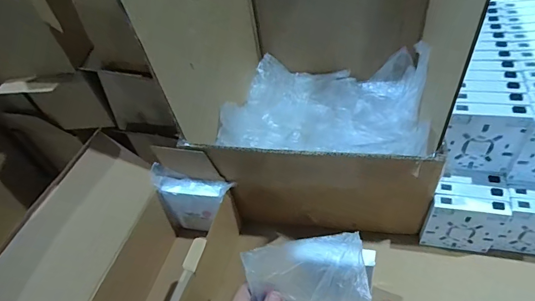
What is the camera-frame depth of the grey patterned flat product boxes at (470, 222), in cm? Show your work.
Opposite edges: (427, 216), (507, 223)
Real size across the line of sight ≈ 10.2 cm
Size in pixels = √((507 - 427)² + (223 - 216)²) = 80 px
Focal length ≈ 350 px
Distance = focal length × real size / size in pixels = 350 × 10.2 / 80 = 44.6 cm
